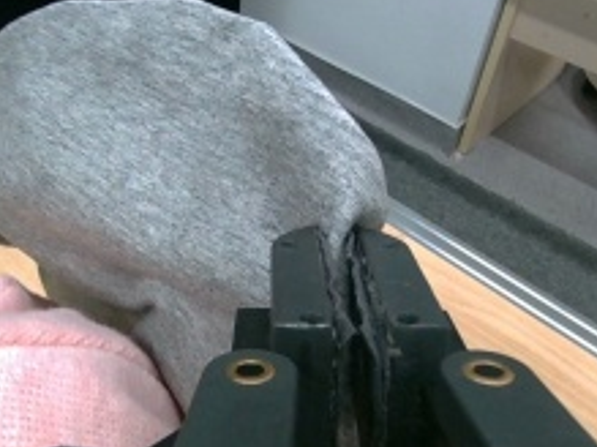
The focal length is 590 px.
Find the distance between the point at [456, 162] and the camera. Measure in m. 1.499
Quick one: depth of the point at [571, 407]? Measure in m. 0.350
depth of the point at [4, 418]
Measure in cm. 11.1
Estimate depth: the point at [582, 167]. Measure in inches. 59.7
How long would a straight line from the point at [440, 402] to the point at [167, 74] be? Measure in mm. 94
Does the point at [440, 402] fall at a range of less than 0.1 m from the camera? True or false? True.
